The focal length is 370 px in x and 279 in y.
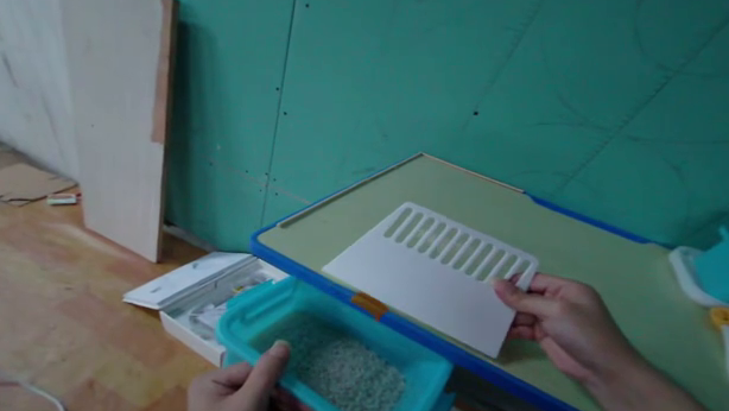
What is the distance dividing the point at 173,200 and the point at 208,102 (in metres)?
0.553

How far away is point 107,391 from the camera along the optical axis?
817mm

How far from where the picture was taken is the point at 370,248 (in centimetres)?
34.0

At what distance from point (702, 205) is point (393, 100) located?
52.6cm

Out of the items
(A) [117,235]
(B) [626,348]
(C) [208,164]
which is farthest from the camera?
(A) [117,235]

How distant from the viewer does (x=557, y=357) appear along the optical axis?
0.925 ft

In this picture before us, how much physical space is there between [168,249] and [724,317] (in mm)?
1486

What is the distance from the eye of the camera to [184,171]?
115.8 centimetres

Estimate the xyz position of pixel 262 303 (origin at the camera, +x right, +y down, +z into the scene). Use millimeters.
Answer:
(-99, 125, 343)

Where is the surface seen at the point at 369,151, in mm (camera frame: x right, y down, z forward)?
(8, -144, 777)

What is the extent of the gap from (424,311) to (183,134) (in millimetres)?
1005

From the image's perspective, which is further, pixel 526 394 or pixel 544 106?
pixel 544 106

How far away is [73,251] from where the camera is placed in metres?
1.172

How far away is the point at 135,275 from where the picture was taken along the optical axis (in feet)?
3.749

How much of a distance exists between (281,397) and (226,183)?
0.927 metres

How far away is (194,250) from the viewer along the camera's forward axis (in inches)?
54.16

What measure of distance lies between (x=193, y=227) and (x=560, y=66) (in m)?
1.246

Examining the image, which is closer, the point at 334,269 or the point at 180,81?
the point at 334,269

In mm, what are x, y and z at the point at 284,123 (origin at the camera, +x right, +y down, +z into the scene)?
(-182, -239, 850)

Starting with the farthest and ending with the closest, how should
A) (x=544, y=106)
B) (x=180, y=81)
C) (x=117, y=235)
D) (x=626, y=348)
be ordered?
1. (x=117, y=235)
2. (x=180, y=81)
3. (x=544, y=106)
4. (x=626, y=348)

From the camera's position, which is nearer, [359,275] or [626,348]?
[626,348]

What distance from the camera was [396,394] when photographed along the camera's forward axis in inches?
13.75

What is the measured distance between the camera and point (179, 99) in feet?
3.178
